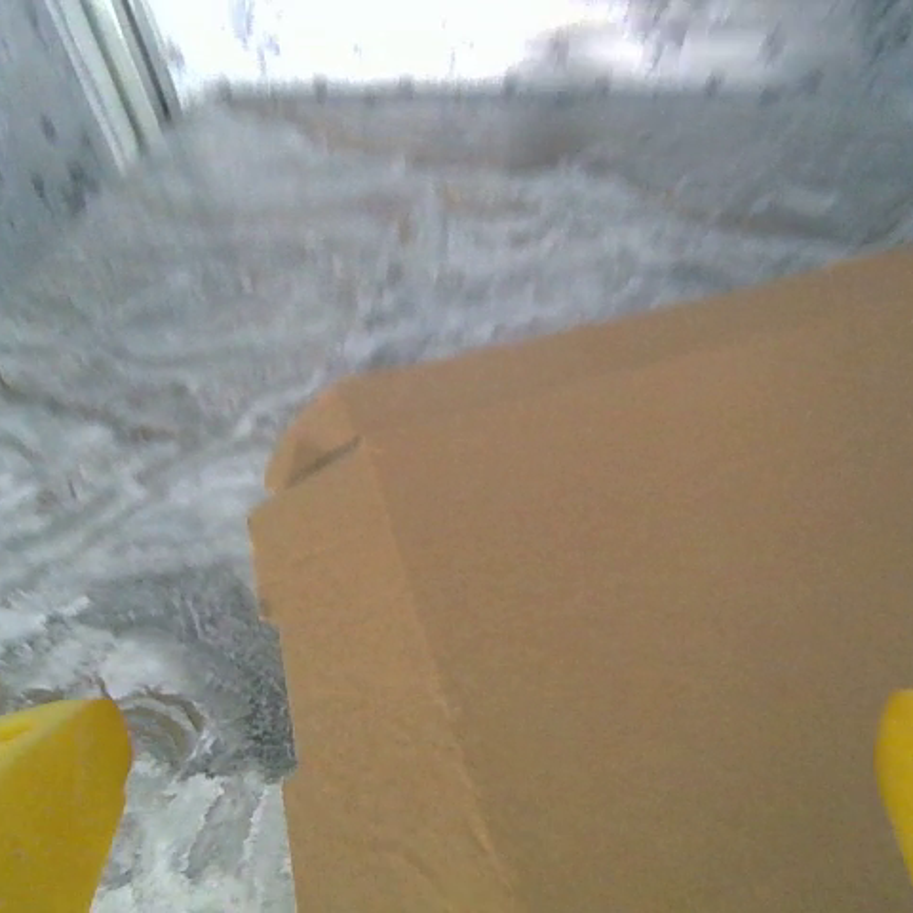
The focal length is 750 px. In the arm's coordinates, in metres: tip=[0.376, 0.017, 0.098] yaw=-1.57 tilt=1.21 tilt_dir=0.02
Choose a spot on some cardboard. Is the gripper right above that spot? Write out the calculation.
Cardboard: at (687, 607)
Going straight down, the gripper lands at: (515, 905)
Offset right in the picture ≈ 0.041 m
Offset up in the picture ≈ 0.056 m
Picture right, in the arm's axes = (cos(yaw), sin(yaw)) = (cos(-1.57), sin(-1.57)) = (0.001, -1.000)
Picture up, in the arm's axes = (-sin(yaw), cos(yaw)) = (1.000, 0.001)
Move = offset right × picture right + offset up × picture up = 0.041 × (0.001, -1.000) + 0.056 × (1.000, 0.001) = (0.056, -0.041) m
Goal = tip + move = (0.376, 0.017) + (0.056, -0.041) = (0.432, -0.024) m
Distance to move = √(0.056² + (-0.041)²) = 0.069 m
Lined up (within 0.02 m)? 0.069 ≥ 0.02, so no
